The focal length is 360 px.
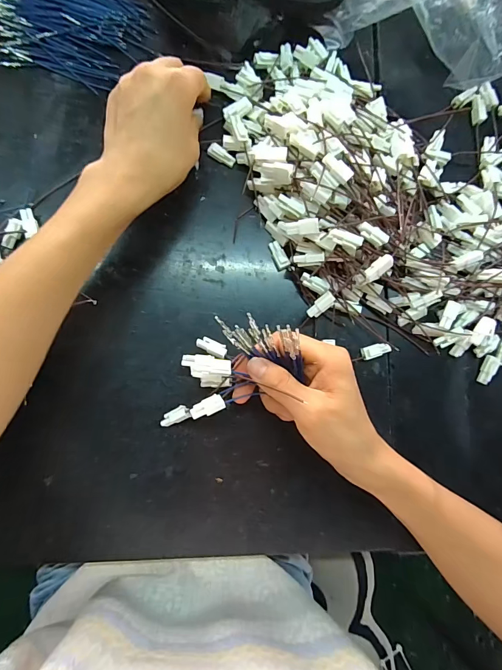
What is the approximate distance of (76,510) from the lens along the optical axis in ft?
0.94

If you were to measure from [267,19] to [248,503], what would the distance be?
42.0 cm

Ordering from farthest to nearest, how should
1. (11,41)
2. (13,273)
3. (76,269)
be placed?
(11,41) → (76,269) → (13,273)

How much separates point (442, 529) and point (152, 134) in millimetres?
349

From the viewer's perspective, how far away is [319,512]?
11.77 inches

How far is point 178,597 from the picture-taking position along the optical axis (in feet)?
1.06

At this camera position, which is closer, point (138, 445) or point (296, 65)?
point (138, 445)

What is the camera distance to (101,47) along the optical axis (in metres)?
0.32

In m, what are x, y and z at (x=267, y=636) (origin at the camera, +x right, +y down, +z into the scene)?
(0.013, 0.244, 0.291)

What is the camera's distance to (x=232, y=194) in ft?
1.05

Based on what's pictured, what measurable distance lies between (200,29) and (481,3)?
9.51 inches

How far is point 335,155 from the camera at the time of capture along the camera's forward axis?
27.6cm

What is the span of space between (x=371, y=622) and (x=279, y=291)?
547 millimetres

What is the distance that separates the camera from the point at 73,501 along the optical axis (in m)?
0.29

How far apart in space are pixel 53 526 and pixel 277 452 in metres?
0.19

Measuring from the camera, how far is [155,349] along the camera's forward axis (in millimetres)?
300

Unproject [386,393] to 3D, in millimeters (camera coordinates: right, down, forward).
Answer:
(119, 51, 313)

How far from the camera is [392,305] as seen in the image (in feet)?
1.01

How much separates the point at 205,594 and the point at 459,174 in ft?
1.51

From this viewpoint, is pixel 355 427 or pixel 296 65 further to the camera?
pixel 296 65

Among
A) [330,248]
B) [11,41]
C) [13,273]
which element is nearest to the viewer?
[13,273]

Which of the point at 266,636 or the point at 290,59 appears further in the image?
the point at 290,59

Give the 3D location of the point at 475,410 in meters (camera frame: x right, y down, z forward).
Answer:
(0.198, 0.067, 0.317)
